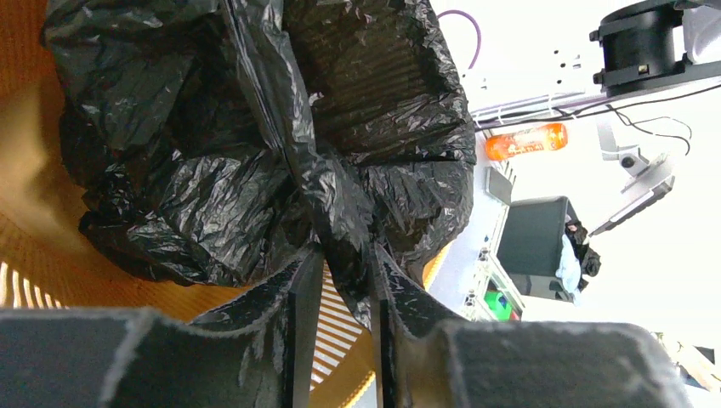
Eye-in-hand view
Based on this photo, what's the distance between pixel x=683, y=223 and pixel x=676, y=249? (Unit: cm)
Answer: about 13.1cm
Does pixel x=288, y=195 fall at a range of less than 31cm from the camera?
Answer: yep
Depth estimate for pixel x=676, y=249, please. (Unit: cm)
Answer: about 117.1cm
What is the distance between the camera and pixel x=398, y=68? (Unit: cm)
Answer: about 25.9cm
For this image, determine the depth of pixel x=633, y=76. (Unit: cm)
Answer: about 39.0cm
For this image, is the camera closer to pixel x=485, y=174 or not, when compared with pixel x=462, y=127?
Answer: nope
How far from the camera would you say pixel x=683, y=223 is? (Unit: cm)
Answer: about 108.7cm
